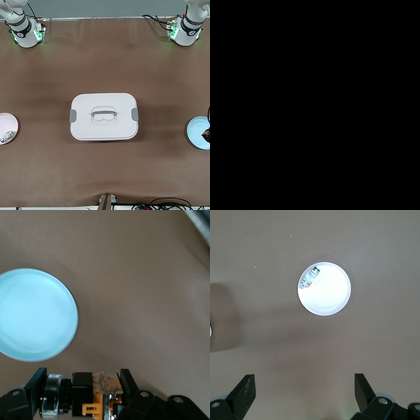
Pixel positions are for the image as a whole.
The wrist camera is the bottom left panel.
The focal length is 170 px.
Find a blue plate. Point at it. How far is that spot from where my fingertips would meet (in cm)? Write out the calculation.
Where the fingertips would meet: pixel (83, 381), depth ≈ 16.4 cm
Blue plate: pixel (27, 315), depth ≈ 34.1 cm
Ahead = object depth − fingertip depth = 34.1 − 16.4 = 17.7 cm
Right of the fingertips ≈ -12.3 cm
Down from the fingertips ≈ -6.5 cm
Distance = √(ahead² + right² + down²) = √(17.7² + (-12.3)² + (-6.5)²) = 22.5 cm
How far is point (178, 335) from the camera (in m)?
0.41
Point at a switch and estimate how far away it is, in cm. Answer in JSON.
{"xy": [99, 389], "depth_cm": 13.2}
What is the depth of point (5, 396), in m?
0.11
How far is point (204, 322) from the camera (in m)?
0.41
